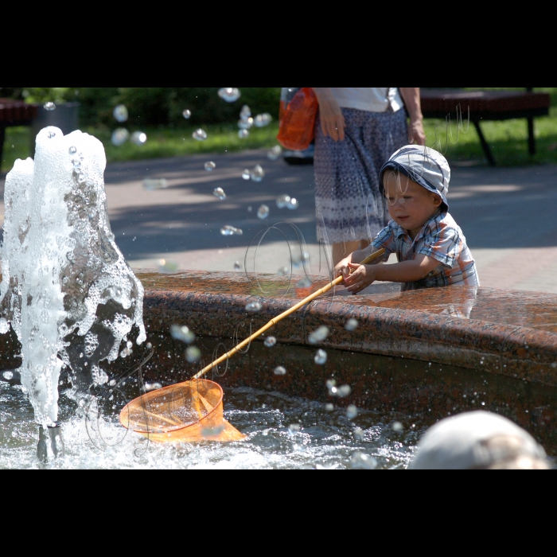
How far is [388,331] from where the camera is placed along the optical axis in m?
5.34

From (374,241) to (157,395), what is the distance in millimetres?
1563

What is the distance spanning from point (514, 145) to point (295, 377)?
19.6 meters

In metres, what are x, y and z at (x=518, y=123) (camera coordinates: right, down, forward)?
(4.20, -2.71, 30.50)

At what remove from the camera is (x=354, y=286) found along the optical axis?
622 cm

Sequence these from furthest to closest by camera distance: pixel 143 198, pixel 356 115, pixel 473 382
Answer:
pixel 143 198 → pixel 356 115 → pixel 473 382

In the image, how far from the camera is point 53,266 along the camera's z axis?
214 inches

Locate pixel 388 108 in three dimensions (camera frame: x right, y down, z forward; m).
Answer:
(0.54, -0.82, 8.46)

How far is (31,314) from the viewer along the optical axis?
17.7 ft

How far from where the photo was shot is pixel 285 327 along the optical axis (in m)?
5.84

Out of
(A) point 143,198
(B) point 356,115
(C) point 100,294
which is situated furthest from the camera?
(A) point 143,198

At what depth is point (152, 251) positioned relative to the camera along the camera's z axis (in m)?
13.6

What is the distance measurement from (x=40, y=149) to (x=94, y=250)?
0.59m

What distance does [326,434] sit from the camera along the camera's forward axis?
17.8ft

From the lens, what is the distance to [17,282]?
6.52 metres

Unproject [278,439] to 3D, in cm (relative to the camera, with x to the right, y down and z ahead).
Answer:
(0, 50, 540)

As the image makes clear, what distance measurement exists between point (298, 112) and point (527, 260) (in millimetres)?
4092

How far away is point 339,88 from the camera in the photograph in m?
8.38

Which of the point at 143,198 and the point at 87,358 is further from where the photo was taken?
the point at 143,198

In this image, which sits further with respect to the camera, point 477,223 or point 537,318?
point 477,223

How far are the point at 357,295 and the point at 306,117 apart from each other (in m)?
2.33

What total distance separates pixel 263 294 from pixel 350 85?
8.12ft

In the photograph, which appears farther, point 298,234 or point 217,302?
point 298,234
